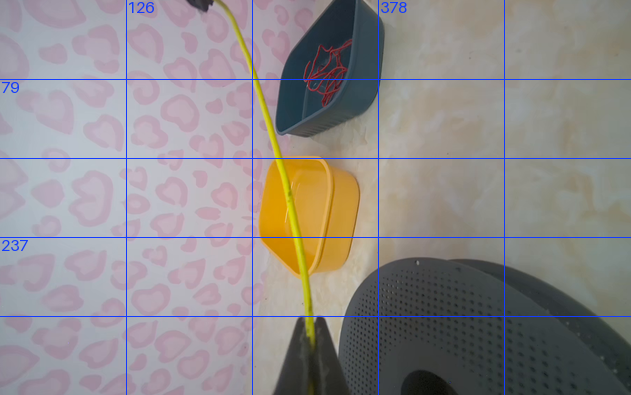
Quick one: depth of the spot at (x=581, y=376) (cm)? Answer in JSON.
{"estimate_cm": 10.7}
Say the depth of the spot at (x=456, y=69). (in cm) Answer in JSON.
{"estimate_cm": 24.6}
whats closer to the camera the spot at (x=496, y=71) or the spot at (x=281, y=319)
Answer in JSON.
{"estimate": "spot at (x=496, y=71)"}
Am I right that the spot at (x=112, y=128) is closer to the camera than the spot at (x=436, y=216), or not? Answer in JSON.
{"estimate": false}
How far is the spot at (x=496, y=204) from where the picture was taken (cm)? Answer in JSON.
{"estimate_cm": 20.0}
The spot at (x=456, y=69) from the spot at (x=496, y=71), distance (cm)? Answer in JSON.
{"estimate_cm": 4.1}
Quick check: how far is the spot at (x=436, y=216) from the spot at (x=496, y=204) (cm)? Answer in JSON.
{"estimate_cm": 5.2}
